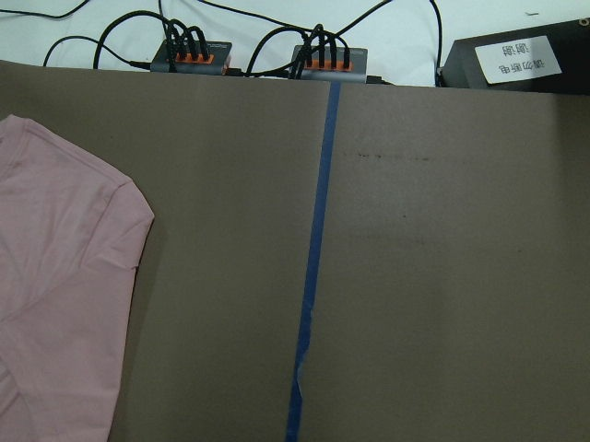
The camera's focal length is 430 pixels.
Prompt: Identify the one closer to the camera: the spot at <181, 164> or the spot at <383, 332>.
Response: The spot at <383, 332>.

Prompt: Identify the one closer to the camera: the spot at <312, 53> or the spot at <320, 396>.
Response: The spot at <320, 396>.

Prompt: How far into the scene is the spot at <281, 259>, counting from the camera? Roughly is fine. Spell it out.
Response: Three hundred seventy-seven millimetres.

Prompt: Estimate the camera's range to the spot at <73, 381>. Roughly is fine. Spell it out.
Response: Three hundred fifty-six millimetres.

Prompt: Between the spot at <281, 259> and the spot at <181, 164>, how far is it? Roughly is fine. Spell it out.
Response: One hundred thirty-seven millimetres.

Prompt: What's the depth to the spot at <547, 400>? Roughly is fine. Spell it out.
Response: Three hundred twenty-nine millimetres.

